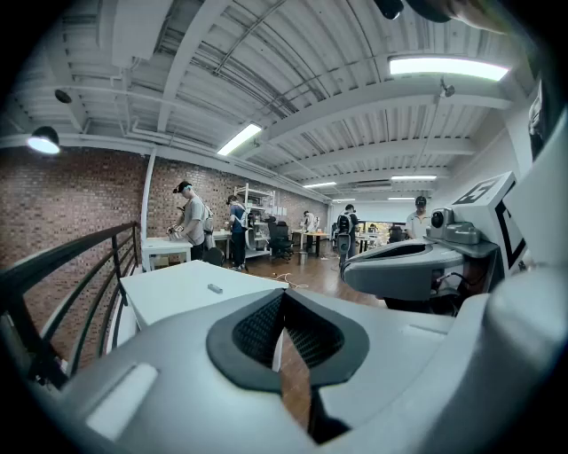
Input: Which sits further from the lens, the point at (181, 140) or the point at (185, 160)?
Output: point at (185, 160)
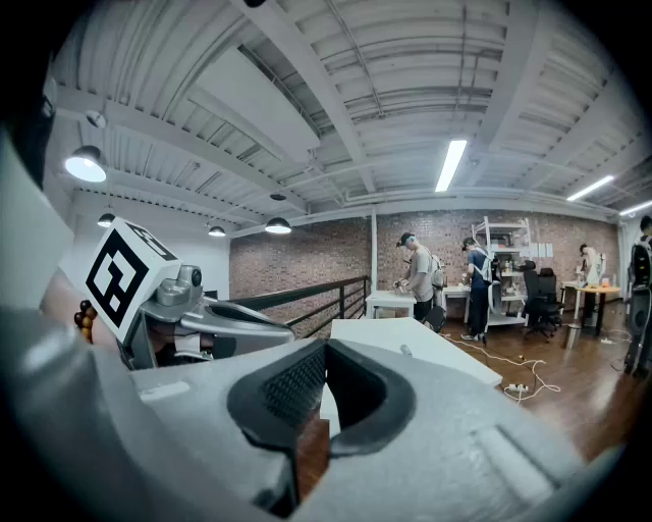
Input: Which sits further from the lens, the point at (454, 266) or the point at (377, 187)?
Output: point at (377, 187)
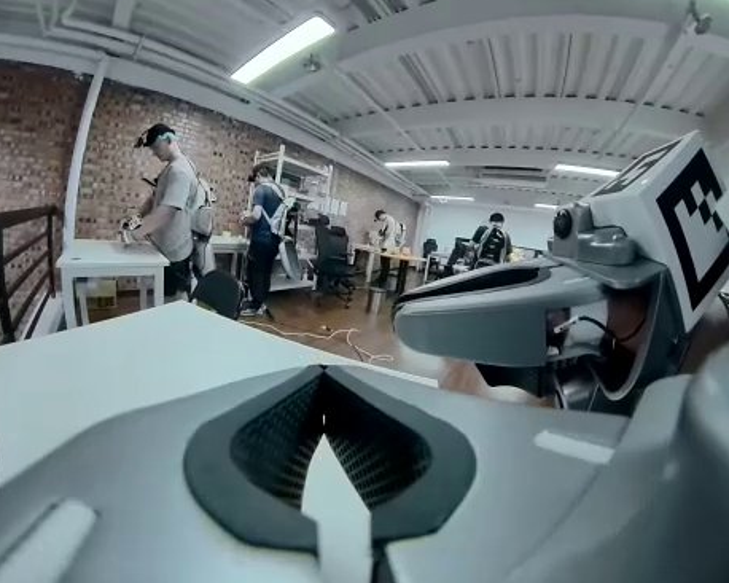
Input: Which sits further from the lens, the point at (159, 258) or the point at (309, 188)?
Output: point at (309, 188)
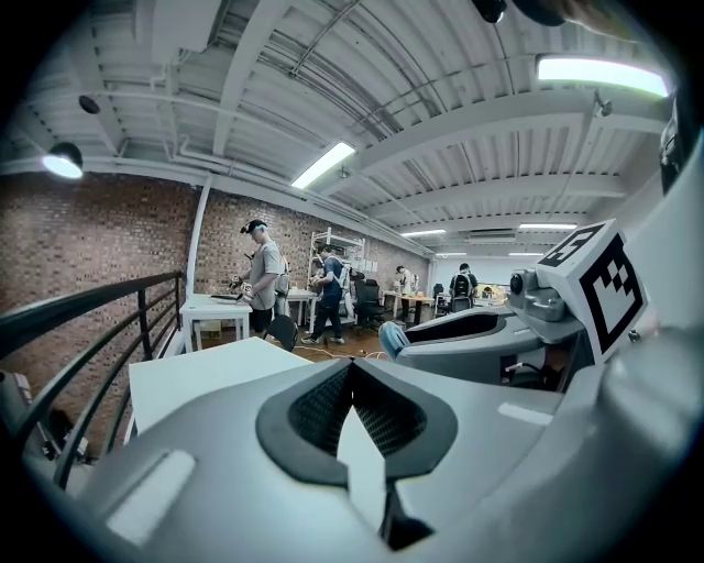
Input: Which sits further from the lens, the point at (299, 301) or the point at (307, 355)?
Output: point at (299, 301)
